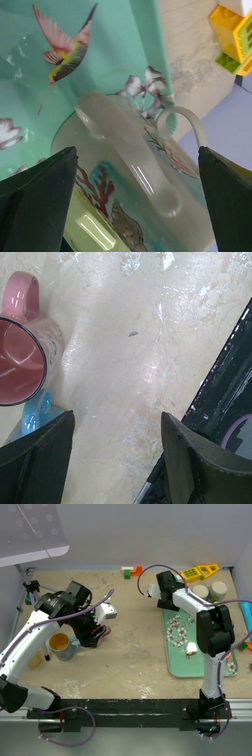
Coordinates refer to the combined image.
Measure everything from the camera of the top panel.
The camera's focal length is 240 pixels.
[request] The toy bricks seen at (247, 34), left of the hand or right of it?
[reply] right
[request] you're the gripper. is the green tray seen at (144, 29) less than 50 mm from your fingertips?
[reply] no
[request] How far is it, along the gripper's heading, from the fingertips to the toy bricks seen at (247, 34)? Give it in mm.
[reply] 163
